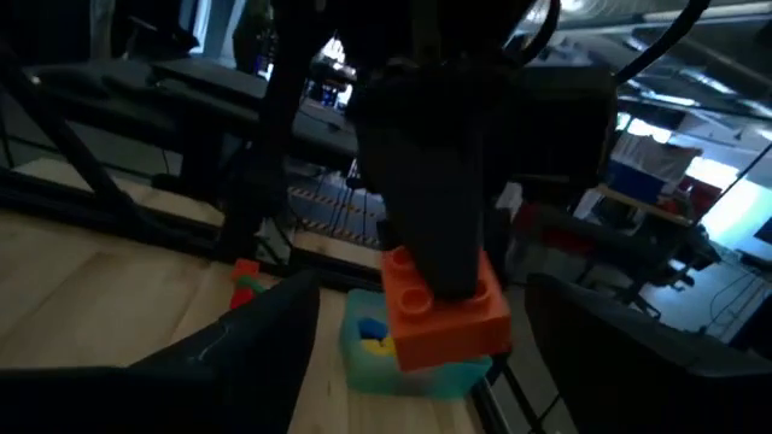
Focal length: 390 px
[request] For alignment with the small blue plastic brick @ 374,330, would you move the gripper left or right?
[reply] Left.
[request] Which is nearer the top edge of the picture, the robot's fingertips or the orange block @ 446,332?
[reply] The robot's fingertips.
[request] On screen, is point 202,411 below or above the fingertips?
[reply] Below.
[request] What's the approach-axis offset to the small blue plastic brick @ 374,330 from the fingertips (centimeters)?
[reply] 34.8cm.
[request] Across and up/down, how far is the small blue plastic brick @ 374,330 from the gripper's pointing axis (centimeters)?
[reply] Left 3.4cm / down 27.4cm.
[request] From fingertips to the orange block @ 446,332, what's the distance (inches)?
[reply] 0.6in.
